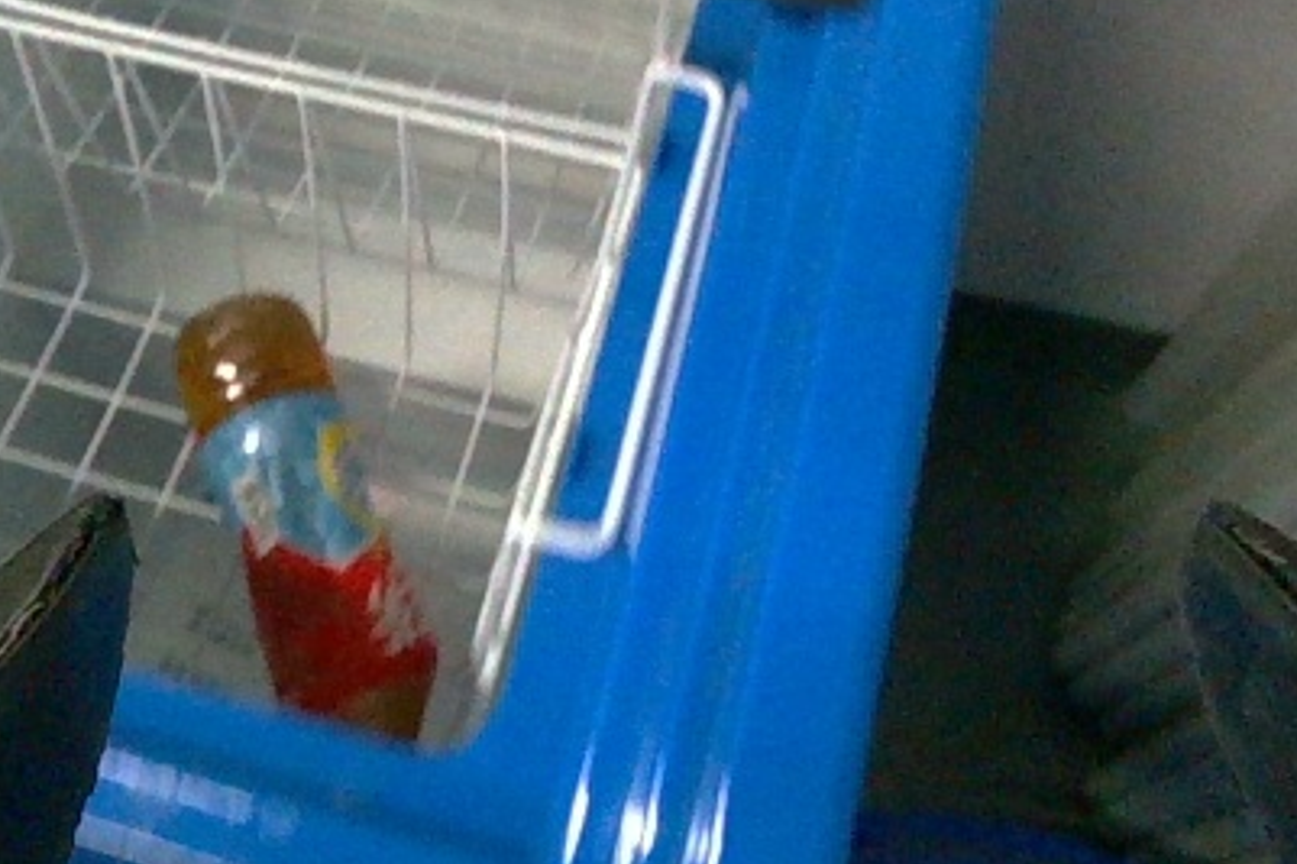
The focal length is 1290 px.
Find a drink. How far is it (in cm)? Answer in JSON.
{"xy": [299, 522], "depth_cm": 46.7}
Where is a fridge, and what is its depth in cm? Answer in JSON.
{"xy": [881, 279], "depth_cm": 26.5}
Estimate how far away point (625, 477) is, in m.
0.302
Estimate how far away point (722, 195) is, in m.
0.321
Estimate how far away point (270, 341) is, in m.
0.499
